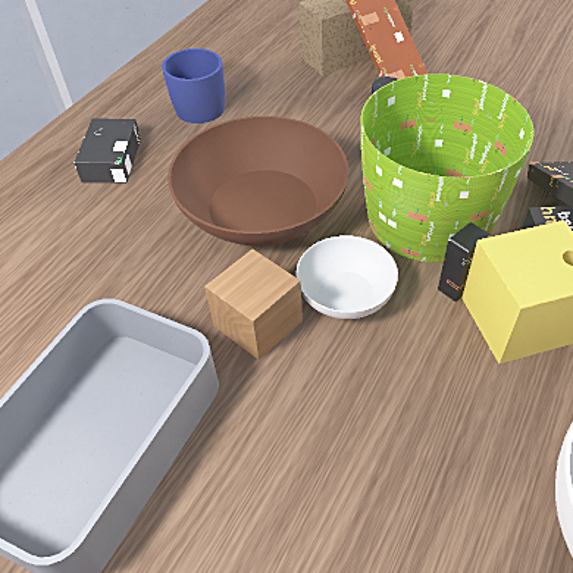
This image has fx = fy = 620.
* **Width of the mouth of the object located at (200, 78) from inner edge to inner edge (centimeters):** 6 centimetres
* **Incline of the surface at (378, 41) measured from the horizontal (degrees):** 39 deg
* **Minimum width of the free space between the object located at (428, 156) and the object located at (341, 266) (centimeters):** 2 centimetres
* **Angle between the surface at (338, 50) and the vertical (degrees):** 0 deg
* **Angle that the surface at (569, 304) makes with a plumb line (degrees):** 0 deg
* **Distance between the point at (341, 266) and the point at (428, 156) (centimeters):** 16 centimetres
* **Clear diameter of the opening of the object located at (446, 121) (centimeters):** 14 centimetres
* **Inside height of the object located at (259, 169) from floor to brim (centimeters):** 4 centimetres
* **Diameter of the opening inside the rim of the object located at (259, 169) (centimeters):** 15 centimetres
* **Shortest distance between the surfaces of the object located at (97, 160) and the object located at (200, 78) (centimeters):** 5 centimetres
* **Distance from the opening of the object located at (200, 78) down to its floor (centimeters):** 5 centimetres
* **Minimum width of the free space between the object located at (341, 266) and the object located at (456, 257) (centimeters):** 4 centimetres
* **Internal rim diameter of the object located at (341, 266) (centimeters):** 8 centimetres
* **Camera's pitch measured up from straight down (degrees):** 40 deg
